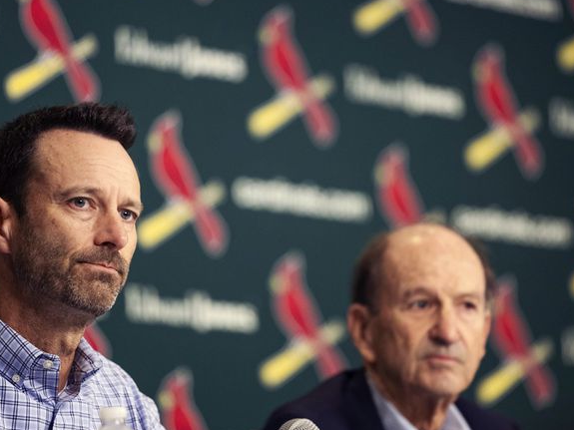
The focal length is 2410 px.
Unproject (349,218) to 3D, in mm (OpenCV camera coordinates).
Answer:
(234, 15, 8967)

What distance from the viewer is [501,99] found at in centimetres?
982

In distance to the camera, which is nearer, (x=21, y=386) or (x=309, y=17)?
(x=21, y=386)

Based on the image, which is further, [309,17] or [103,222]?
[309,17]

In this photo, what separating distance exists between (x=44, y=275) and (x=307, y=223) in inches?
154

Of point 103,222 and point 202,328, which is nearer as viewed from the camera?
point 103,222

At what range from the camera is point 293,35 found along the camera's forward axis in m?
8.96

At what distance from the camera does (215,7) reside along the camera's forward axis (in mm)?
8616

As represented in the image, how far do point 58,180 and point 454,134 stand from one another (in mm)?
4753

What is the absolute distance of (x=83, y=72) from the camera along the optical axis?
7.90m

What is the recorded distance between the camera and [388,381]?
693 centimetres

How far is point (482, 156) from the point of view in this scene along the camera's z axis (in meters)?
9.63

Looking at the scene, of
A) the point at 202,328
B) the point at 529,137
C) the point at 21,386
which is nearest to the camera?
the point at 21,386

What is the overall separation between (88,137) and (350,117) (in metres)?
4.02

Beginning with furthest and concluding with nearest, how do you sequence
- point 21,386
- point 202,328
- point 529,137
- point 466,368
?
point 529,137, point 202,328, point 466,368, point 21,386

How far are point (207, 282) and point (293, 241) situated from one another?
0.56 m

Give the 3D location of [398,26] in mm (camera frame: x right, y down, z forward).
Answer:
(440, -742, 9480)

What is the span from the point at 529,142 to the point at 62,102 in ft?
8.90

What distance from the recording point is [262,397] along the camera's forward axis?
8.46 m

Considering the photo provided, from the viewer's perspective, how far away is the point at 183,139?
8.28m

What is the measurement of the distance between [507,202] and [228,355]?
5.91 feet

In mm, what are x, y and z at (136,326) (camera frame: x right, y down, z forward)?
(-498, 370, 7952)

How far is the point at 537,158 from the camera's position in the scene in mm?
9865
